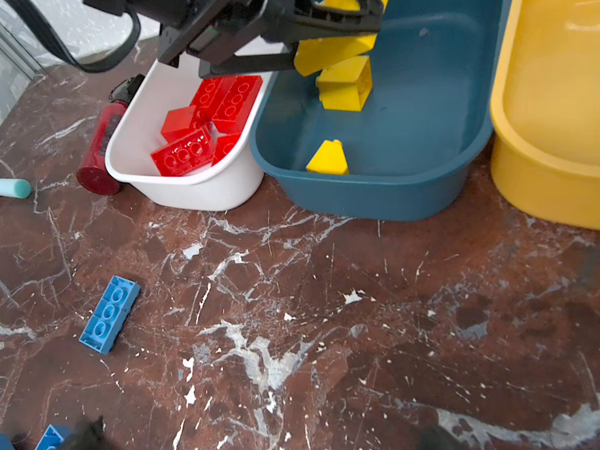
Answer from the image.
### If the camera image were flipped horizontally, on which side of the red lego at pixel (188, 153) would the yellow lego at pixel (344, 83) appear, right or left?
left

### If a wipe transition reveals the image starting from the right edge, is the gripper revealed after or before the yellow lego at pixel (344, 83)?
after

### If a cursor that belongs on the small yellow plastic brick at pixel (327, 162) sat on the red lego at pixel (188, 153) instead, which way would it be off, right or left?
left

